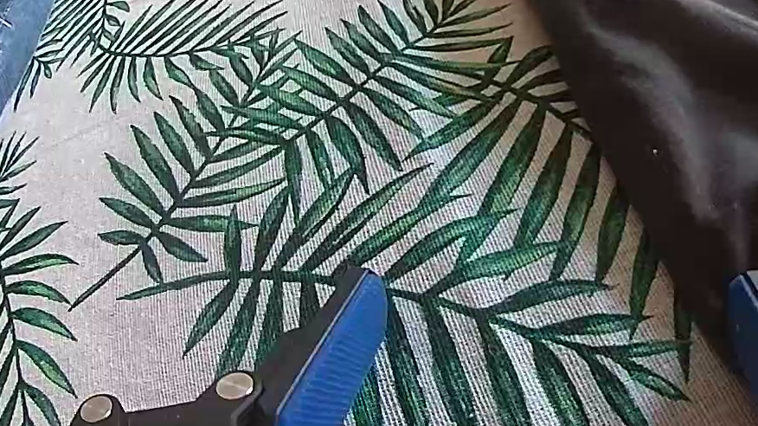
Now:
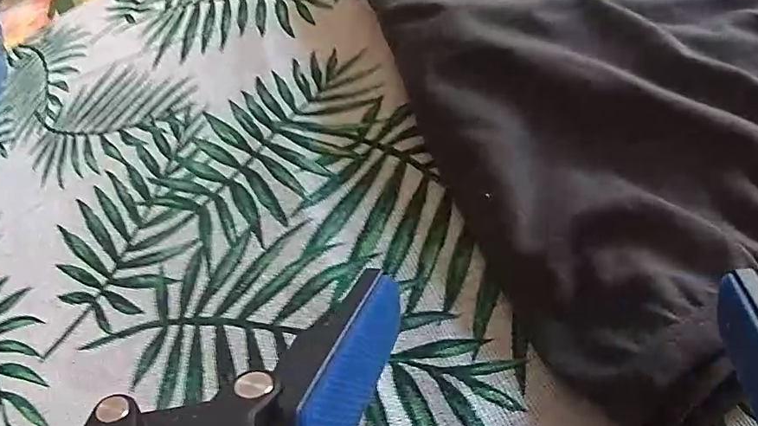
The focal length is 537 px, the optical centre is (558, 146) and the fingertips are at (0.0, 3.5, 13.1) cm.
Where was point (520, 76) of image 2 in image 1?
[678, 29]
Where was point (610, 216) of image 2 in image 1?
out of view
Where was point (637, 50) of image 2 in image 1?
out of view
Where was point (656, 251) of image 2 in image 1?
out of view
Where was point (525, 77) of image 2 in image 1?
[684, 30]
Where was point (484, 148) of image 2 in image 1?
[645, 100]
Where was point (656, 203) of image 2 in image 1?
out of view
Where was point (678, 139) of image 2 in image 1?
out of view
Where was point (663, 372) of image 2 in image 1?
out of view
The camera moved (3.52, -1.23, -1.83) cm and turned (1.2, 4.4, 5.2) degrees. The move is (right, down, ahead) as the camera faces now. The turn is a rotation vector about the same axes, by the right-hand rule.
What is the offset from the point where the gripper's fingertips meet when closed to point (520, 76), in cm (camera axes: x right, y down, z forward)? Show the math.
Same point in image 1: (678, 29)
Lens distortion: small
Corrected for the turn = (678, 29) rotated by (-1.2, -4.4, -5.2) degrees = (625, 34)
Parallax in x = 625 - 520 = 105 px
Pixels from centre = 625 - 558 = 67 px
Depth = (focal length × move right - pixels from centre × move ahead) / parallax = (537 × 3.52 - 67 × (-1.83)) / 105 = (1890.24 - (-122.61)) / 105 = 2012.85 / 105 = 19.2 cm
Right of the camera = (x - centre x) × depth / focal length = (520 - 558) × 19.2 / 537 = -1.4 cm
Down from the camera = (y - centre y) × depth / focal length = (76 - 146) × 19.2 / 537 = -2.5 cm
From the fingertips = (right, down, depth) - fingertips = (-1.4, -2.5, 19.2) - (0.0, 3.5, 13.1) = (-1.4, -6.0, 6.1) cm
Would the fingertips close on that exact spot? no
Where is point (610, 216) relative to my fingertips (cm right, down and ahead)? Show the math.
Same point in image 1: out of view, so can't triangulate
Depth by eye ≈ 15.6 cm
Right of the camera = (x - centre x) × depth / focal length = (610 - 558) × 15.6 / 537 = 1.5 cm
Down from the camera = (y - centre y) × depth / focal length = (216 - 146) × 15.6 / 537 = 2.0 cm
From the fingertips = (right, down, depth) - fingertips = (1.5, 2.0, 15.6) - (0.0, 3.5, 13.1) = (1.5, -1.5, 2.5) cm
Would the fingertips close on that exact spot? no
